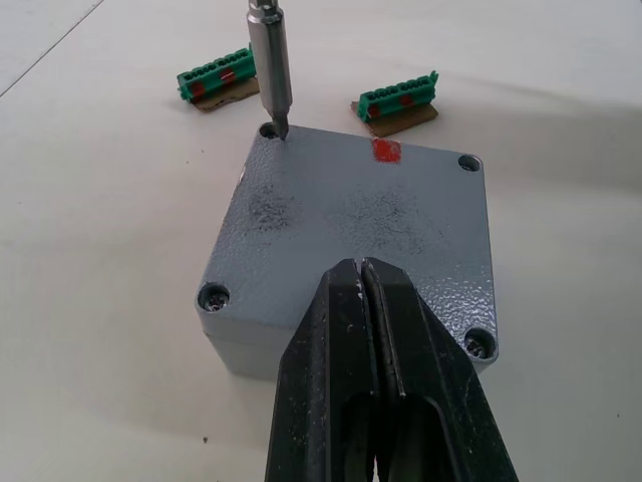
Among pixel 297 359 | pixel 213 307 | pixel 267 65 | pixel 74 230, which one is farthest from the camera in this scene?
pixel 74 230

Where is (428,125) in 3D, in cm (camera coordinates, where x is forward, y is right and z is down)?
(21.2, 5.8, -6.2)

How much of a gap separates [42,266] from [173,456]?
90 millimetres

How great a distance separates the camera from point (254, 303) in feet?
0.314

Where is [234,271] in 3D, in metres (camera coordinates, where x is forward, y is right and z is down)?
(0.101, -0.022, 0.008)

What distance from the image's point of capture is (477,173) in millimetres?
130

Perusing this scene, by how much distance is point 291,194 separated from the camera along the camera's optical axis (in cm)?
11.7

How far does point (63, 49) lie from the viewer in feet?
0.742

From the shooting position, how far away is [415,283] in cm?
10.6

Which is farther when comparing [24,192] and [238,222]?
[24,192]

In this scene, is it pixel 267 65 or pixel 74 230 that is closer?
pixel 267 65

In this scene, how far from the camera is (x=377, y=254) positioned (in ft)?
0.361

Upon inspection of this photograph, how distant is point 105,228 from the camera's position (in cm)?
16.0

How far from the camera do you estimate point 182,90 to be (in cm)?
19.9

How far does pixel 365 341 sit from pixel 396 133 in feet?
0.535

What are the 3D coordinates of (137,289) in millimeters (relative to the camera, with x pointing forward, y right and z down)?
(145, -68, 18)

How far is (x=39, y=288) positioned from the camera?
0.144m

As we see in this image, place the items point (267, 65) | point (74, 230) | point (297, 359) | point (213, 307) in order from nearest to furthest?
point (297, 359) < point (213, 307) < point (267, 65) < point (74, 230)

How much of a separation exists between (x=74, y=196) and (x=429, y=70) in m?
0.202

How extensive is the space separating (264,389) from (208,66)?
0.530 feet

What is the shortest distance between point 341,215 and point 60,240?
11.8 cm

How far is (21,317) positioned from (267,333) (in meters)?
0.102
